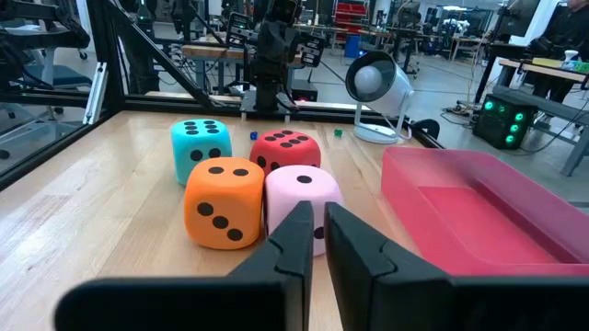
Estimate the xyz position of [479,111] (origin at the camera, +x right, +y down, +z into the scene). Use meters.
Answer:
(2.193, -0.604, 3.489)

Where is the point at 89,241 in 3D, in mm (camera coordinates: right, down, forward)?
(-223, 86, 324)

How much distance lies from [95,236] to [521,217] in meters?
0.558

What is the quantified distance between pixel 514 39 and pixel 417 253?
4.264 m

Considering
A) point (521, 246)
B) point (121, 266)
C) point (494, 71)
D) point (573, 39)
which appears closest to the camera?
point (121, 266)

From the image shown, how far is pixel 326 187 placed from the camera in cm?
31.4

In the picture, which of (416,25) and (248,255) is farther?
(416,25)

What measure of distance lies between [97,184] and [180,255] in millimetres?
202

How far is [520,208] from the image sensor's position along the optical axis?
43.1 cm

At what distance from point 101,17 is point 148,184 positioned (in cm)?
43.0

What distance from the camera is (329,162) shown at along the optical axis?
558mm

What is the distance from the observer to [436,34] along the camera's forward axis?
497.7 cm

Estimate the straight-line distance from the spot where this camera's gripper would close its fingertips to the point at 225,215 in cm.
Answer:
21.6

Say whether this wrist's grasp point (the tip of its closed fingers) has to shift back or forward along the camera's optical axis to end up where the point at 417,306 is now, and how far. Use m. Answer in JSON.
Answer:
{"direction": "back", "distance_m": 0.064}

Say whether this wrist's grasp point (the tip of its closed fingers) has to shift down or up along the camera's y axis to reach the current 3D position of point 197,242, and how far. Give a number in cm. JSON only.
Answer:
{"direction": "down", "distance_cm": 6.7}

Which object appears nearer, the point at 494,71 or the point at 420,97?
the point at 494,71

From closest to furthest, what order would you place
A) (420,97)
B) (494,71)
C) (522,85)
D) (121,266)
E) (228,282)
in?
(228,282) < (121,266) < (522,85) < (494,71) < (420,97)

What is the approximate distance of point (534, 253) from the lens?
37.6cm

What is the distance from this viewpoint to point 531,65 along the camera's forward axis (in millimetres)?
2944

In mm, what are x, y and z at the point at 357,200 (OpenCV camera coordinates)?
(96, 57, 448)

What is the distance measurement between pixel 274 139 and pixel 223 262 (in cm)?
18.2

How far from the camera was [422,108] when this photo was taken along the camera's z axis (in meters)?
4.074

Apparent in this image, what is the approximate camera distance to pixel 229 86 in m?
3.583

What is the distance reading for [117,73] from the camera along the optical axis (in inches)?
26.77

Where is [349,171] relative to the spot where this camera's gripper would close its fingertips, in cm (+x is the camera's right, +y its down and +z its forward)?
(8.9, -0.3, 42.5)

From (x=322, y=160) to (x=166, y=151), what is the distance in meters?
0.286

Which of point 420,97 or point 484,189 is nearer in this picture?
point 484,189
